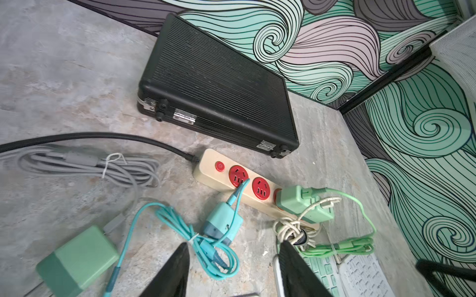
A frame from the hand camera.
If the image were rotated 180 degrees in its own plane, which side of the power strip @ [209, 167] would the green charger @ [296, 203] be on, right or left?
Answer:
Left.
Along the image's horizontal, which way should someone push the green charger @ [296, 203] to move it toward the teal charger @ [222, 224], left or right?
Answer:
Left.
